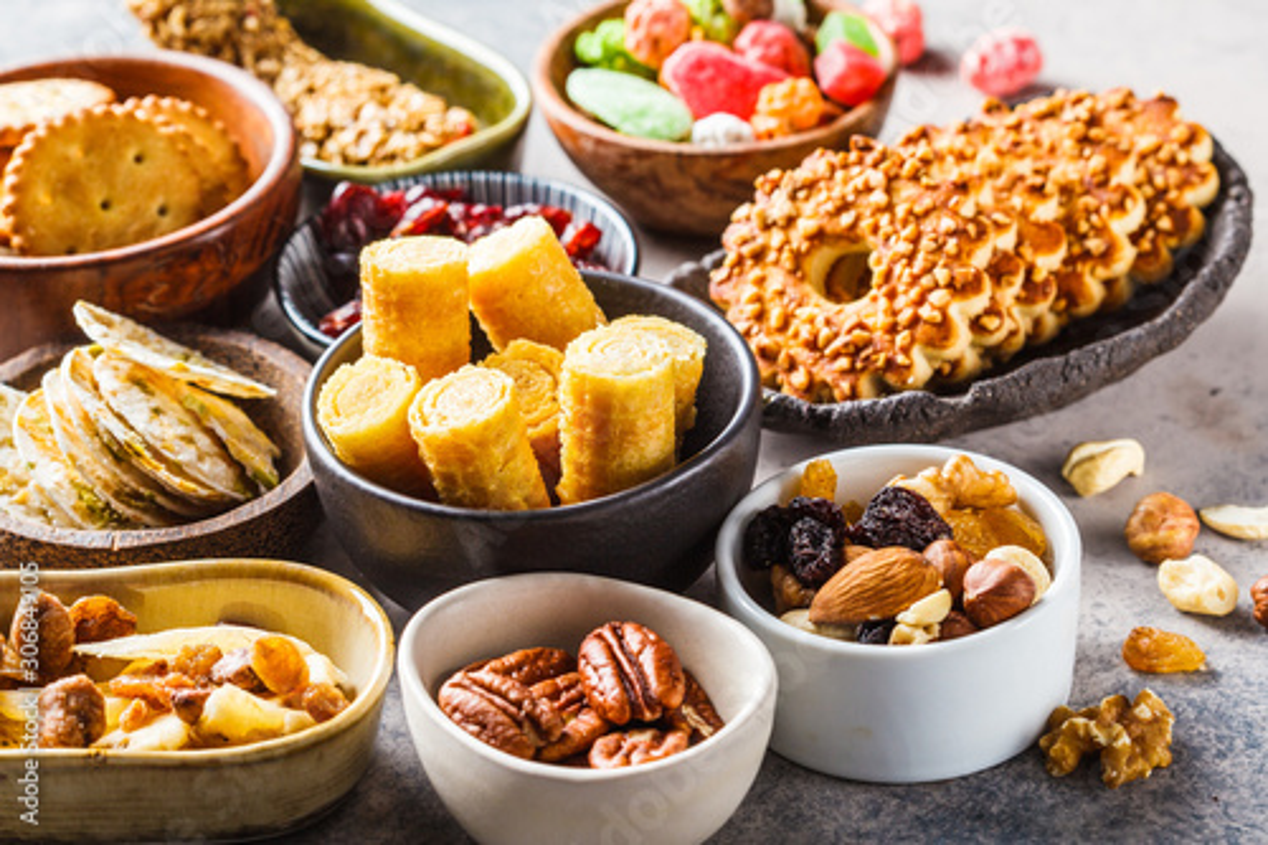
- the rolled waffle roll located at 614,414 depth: 23 in
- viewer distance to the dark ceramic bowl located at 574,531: 23 in
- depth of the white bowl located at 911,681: 22 in
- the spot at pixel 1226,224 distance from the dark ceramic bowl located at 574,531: 11 in
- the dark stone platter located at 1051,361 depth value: 27 in
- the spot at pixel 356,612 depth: 23 in
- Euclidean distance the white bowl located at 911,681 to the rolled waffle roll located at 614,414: 4 in
